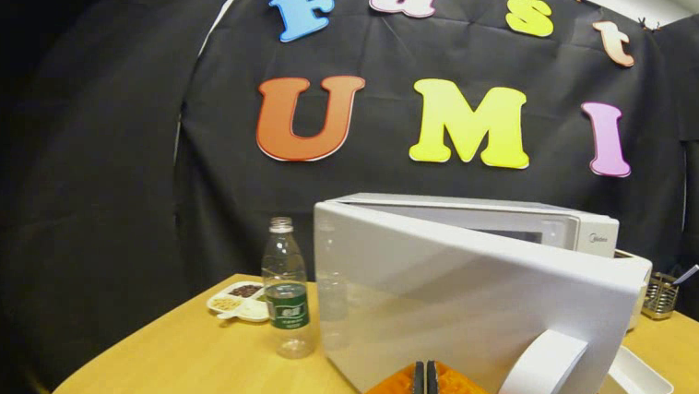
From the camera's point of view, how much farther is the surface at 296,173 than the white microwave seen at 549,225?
485 mm
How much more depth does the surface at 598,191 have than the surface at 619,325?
563 mm
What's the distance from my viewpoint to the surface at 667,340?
214 mm
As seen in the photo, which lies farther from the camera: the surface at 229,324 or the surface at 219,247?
The surface at 219,247
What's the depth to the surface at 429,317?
161 mm
